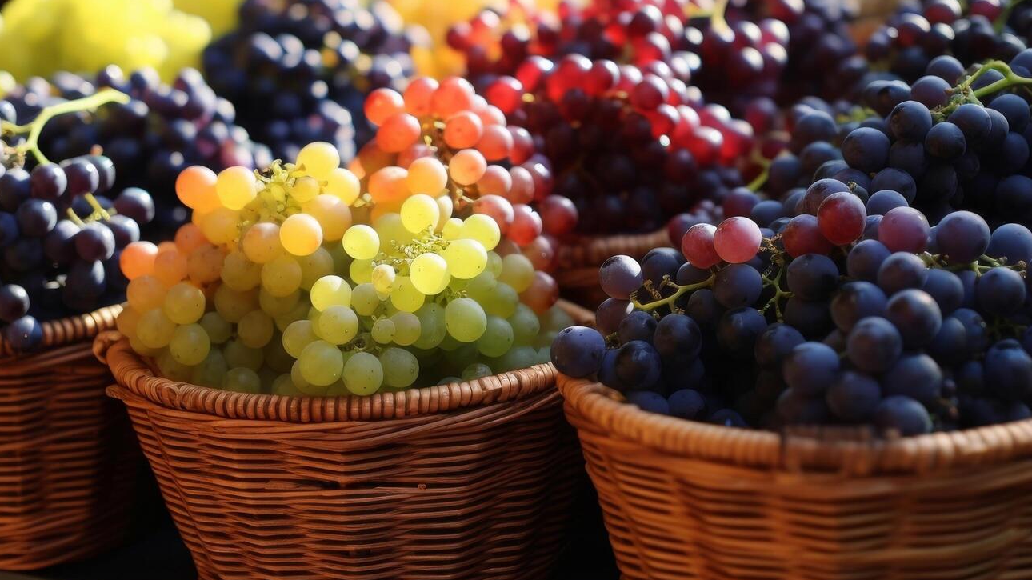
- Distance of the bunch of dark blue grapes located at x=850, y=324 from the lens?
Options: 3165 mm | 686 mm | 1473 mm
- 686 mm
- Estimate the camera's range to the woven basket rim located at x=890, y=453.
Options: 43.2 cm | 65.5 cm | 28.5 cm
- 65.5 cm
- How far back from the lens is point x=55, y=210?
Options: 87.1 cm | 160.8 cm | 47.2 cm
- 87.1 cm
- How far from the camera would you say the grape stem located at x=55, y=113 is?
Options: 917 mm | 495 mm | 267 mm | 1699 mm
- 917 mm
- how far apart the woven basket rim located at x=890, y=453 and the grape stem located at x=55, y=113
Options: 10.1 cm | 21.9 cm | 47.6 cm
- 47.6 cm
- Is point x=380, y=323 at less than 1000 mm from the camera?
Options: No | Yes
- Yes
